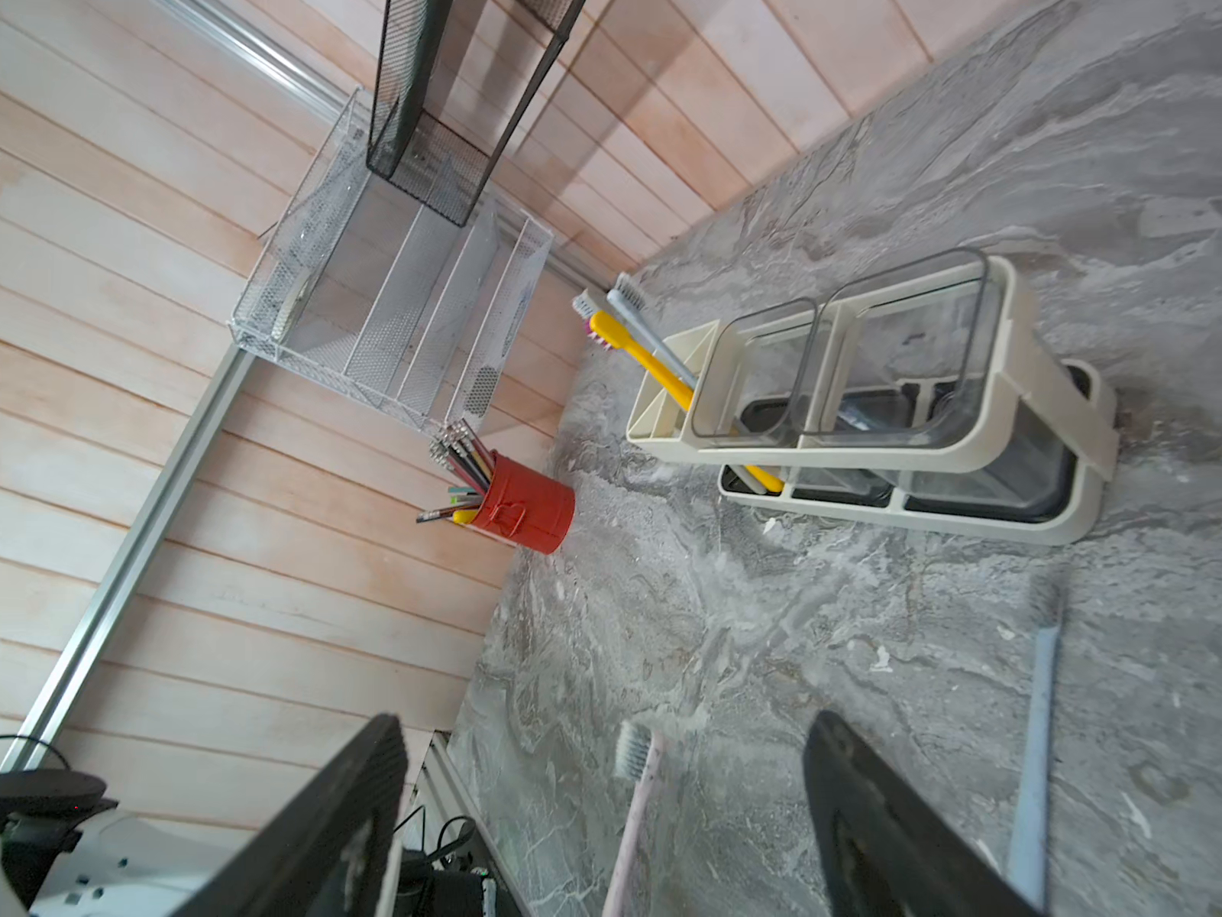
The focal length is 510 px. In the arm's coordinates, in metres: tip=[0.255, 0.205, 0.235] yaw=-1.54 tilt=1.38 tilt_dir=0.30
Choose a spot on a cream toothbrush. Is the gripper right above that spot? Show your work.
Cream toothbrush: at (639, 743)
Going straight down, the gripper lands at: (1107, 874)
Error right in the image ≈ -0.264 m
Error up in the image ≈ 0.103 m
Image right, in the arm's axes = (cos(yaw), sin(yaw)) = (cos(-1.54), sin(-1.54)) = (0.031, -1.000)
Image up, in the arm's axes = (-sin(yaw), cos(yaw)) = (1.000, 0.031)
Move = error right × image right + error up × image up = -0.264 × (0.031, -1.000) + 0.103 × (1.000, 0.031) = (0.095, 0.267) m
New position = tip + move = (0.255, 0.205) + (0.095, 0.267) = (0.350, 0.472) m
Distance to move = √(0.095² + 0.267²) = 0.283 m
Lined up (within 0.02 m)? 0.283 ≥ 0.02, so no
